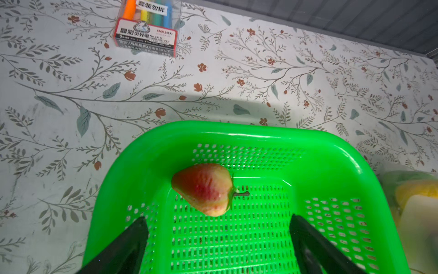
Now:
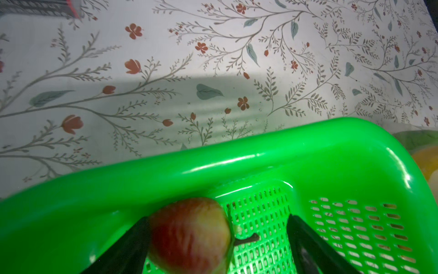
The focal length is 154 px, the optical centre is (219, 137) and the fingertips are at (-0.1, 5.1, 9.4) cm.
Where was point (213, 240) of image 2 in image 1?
[222, 184]
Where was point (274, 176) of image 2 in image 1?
[279, 175]
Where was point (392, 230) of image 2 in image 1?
[358, 218]
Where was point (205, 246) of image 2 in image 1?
[218, 186]
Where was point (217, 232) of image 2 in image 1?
[225, 181]
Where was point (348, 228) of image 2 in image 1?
[330, 221]
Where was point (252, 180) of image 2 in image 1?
[262, 173]
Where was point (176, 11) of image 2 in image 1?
[228, 59]
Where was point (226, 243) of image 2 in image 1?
[229, 188]
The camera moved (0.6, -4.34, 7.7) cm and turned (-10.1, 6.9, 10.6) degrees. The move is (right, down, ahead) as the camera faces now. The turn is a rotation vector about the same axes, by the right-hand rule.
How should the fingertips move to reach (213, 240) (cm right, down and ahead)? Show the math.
In image 1: (222, 184)
Lens distortion: small
Corrected for the turn = (222, 184) rotated by (10.1, -6.9, -10.6) degrees = (210, 156)
Parallax in y = 156 - 240 = -84 px
Pixels from centre = 156 - 137 = 19 px
Depth = (focal length × move down - pixels from centre × move ahead) / parallax = (154 × (-4.34) - 19 × 7.7) / (-84) = (-668.36 - 146.3) / (-84) = -814.66 / (-84) = 9.7 cm
Right of the camera ≈ -0.3 cm
Down from the camera ≈ 6.1 cm
Offset = (right, down, depth) - fingertips = (-0.3, 6.1, 9.7) - (-0.1, 5.1, 9.4) = (-0.2, 1.0, 0.3) cm
Would closing now pinch that exact spot? maybe
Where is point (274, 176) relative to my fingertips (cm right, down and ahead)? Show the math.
In image 1: (279, 175)
Lens distortion: small
Corrected for the turn = (279, 175) rotated by (10.1, -6.9, -10.6) degrees = (261, 137)
Parallax in y = 137 - 176 = -39 px
Pixels from centre = 137 - 137 = 0 px
Depth = (focal length × move down - pixels from centre × move ahead) / parallax = (154 × (-4.34) - 0 × 7.7) / (-39) = (-668.36 - 0) / (-39) = -668.36 / (-39) = 17.1 cm
Right of the camera ≈ 6.2 cm
Down from the camera ≈ 4.1 cm
Offset = (right, down, depth) - fingertips = (6.2, 4.1, 17.1) - (-0.1, 5.1, 9.4) = (6.3, -1.0, 7.7) cm
Would closing now pinch that exact spot? no
